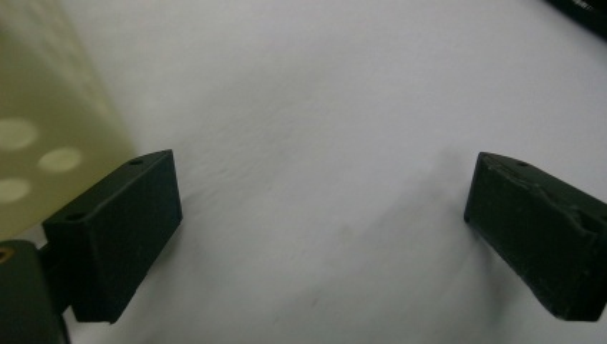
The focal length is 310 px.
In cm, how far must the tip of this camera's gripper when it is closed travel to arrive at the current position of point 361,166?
1.2

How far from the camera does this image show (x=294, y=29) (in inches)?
5.23

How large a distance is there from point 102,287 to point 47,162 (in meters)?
0.05

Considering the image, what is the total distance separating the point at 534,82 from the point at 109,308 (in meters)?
0.16

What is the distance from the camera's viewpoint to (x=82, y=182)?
0.10 metres

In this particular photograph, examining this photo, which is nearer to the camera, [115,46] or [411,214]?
[411,214]

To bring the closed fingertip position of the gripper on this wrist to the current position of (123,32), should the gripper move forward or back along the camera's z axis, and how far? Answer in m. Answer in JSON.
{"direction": "forward", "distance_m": 0.023}

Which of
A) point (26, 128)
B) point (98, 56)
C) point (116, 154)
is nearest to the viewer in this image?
point (26, 128)

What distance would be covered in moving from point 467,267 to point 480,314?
0.01 meters

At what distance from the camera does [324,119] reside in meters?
0.12

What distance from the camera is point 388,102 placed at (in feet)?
0.39

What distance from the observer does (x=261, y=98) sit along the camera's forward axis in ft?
0.39

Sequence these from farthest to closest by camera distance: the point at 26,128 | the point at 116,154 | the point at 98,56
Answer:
the point at 98,56 → the point at 116,154 → the point at 26,128

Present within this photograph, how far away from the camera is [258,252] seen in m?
0.10

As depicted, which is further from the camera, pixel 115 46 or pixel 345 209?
pixel 115 46

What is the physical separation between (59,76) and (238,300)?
7.5 centimetres

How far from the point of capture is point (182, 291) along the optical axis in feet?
0.30

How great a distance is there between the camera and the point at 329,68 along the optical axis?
124mm

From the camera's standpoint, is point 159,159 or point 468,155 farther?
point 468,155

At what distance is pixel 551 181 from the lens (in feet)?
0.23

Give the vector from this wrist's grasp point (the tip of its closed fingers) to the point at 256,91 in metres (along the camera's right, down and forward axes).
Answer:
(-0.028, -0.033, 0.009)

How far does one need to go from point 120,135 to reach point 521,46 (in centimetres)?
15.8

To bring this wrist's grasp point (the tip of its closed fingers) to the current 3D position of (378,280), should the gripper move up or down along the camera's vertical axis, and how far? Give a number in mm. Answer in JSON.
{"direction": "down", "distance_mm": 30}

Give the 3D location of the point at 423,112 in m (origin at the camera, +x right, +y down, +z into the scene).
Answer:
(0.044, -0.022, 0.116)

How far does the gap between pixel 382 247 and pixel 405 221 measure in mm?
11

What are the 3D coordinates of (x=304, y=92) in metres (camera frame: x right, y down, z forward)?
(0.000, -0.031, 0.120)

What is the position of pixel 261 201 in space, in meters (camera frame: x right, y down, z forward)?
(-0.014, 0.010, 0.103)
